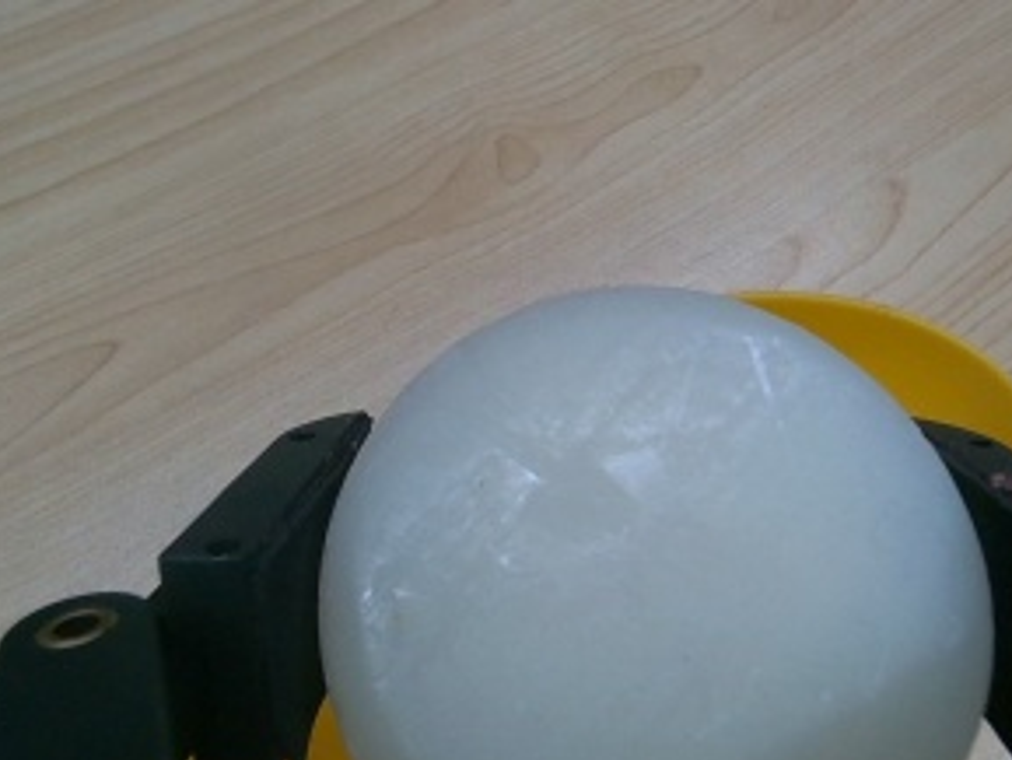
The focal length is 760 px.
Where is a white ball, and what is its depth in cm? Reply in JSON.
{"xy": [660, 600], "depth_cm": 6.7}
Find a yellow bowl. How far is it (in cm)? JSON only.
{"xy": [947, 383], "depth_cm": 11.8}
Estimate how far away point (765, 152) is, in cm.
19.7
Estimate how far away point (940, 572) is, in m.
0.071
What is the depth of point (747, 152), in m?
0.197
